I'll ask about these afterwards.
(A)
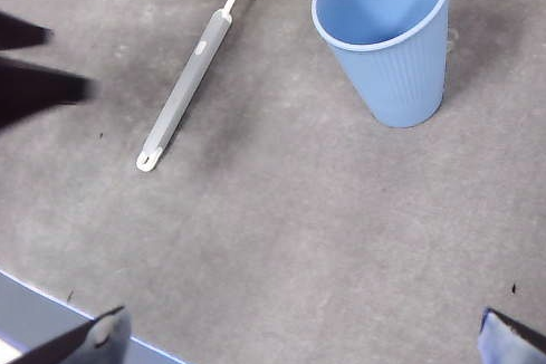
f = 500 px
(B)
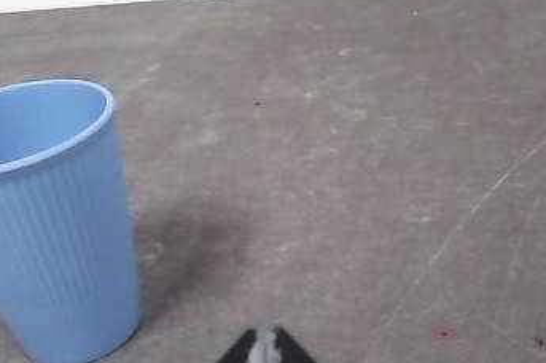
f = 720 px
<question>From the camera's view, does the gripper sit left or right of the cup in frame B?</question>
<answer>Right.</answer>
